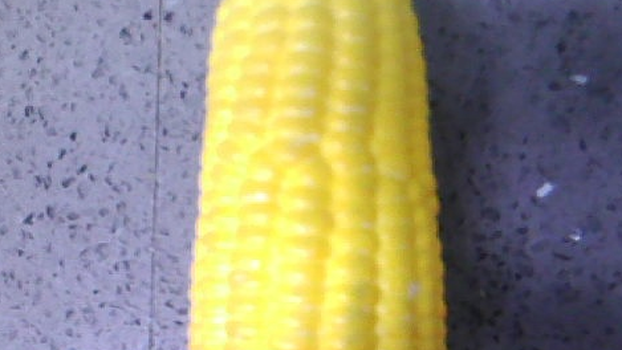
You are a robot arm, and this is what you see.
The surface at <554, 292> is 0.0cm above the floor.
